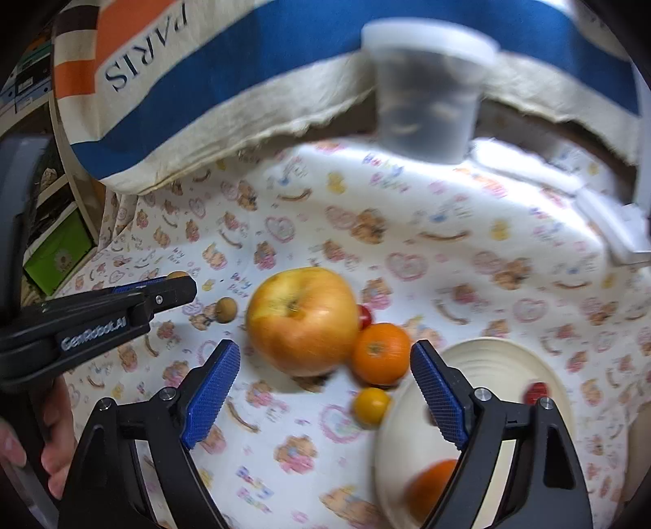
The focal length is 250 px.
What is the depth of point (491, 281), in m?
0.18
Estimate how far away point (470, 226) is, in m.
0.16
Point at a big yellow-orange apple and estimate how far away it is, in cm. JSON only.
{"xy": [301, 315], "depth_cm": 15.5}
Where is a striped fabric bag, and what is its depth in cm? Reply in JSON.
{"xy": [163, 88], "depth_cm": 14.5}
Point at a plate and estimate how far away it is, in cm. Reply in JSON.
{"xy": [410, 443], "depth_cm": 14.9}
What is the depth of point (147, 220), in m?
0.34
